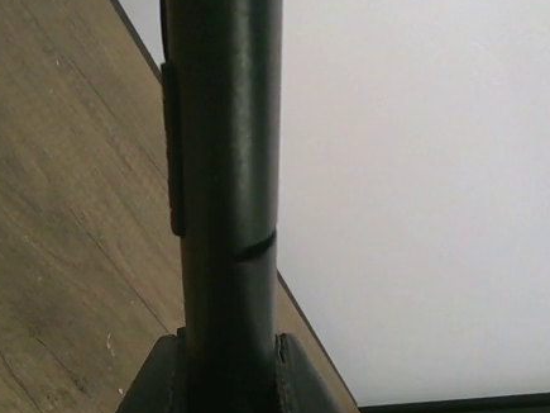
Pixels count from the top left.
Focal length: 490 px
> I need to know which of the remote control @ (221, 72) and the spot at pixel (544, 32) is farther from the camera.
spot at pixel (544, 32)
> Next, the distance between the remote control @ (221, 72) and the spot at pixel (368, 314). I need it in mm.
593
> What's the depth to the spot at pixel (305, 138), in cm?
48.2
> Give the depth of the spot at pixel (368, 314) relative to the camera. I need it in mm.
617
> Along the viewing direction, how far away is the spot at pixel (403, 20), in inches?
15.7
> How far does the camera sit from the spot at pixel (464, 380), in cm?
66.0
